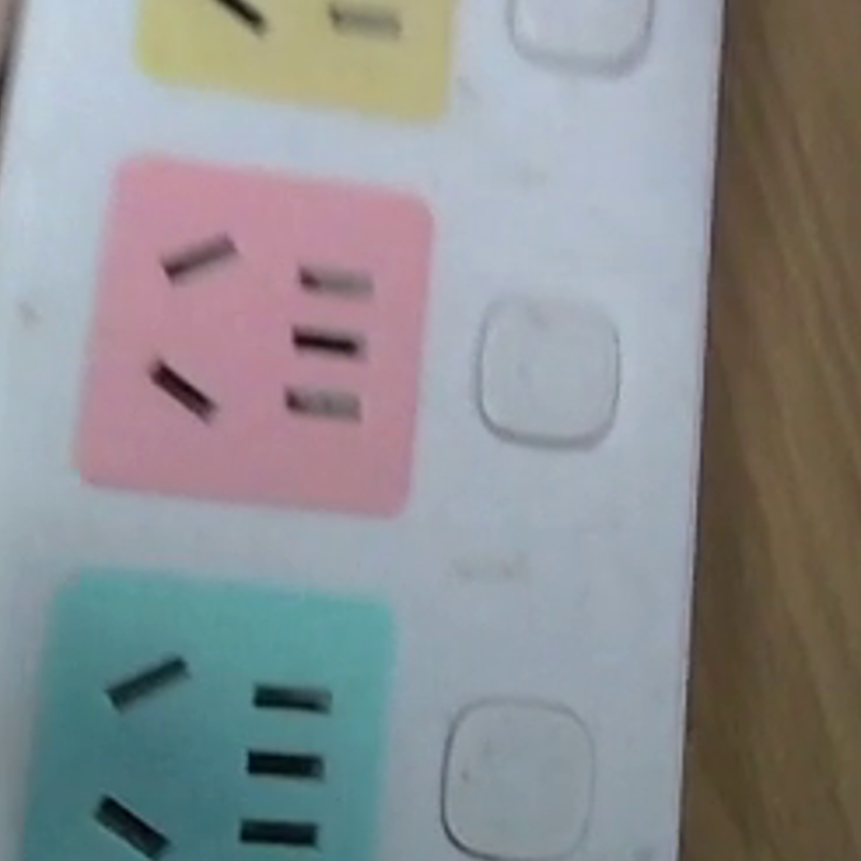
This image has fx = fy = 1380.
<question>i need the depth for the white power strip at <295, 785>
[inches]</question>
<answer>Somewhere near 5.2 in.</answer>
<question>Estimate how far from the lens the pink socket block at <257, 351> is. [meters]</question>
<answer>Roughly 0.140 m from the viewpoint.</answer>
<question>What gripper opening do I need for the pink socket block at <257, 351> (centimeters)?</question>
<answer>About 3.3 cm, judging by the image.</answer>
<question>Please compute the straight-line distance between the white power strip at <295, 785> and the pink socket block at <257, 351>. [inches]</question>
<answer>~1.7 in</answer>
